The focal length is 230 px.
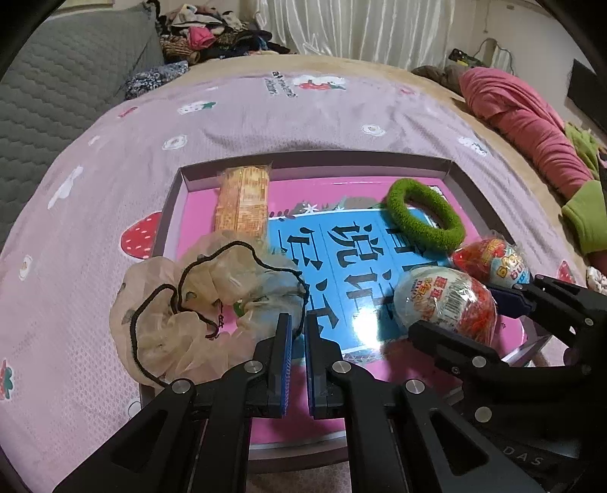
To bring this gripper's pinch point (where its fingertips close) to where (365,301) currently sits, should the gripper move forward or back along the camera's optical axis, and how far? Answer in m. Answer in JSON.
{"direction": "forward", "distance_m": 0.022}

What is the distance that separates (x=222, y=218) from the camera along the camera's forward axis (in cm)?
15.7

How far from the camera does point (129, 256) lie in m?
0.164

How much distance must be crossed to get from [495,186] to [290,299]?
1.156 feet

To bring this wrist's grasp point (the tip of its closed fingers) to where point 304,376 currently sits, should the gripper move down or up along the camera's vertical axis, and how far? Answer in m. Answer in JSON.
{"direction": "down", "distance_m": 0.033}

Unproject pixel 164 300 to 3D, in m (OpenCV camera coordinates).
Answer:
(-0.062, 0.019, 0.094)

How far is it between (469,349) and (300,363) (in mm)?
93

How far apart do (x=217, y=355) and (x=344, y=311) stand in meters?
0.084

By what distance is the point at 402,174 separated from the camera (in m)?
0.229

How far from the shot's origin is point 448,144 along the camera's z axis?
293 millimetres

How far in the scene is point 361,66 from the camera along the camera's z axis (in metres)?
0.778

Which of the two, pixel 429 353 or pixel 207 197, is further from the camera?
pixel 207 197

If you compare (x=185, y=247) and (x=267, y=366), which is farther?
(x=185, y=247)

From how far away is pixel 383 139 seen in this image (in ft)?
0.878

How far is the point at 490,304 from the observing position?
98 mm

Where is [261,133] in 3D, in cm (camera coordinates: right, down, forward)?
(-4.7, -15.5, 25.5)

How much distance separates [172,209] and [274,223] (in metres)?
0.087

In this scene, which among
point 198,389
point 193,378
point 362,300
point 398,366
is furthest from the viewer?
point 362,300

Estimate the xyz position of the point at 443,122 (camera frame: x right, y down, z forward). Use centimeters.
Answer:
(30.1, -28.9, 36.1)

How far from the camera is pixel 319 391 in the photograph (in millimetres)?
69

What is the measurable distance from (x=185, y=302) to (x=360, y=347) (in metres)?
0.104

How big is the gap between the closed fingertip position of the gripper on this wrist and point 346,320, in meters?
0.034

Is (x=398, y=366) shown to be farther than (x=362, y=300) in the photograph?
No

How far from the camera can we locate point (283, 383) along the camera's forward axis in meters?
0.074

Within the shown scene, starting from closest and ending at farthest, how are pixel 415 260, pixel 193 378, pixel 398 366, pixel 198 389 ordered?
pixel 198 389
pixel 193 378
pixel 398 366
pixel 415 260

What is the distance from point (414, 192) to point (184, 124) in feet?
1.088

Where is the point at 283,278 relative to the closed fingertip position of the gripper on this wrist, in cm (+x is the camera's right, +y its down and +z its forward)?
(-0.9, -2.5, 0.0)
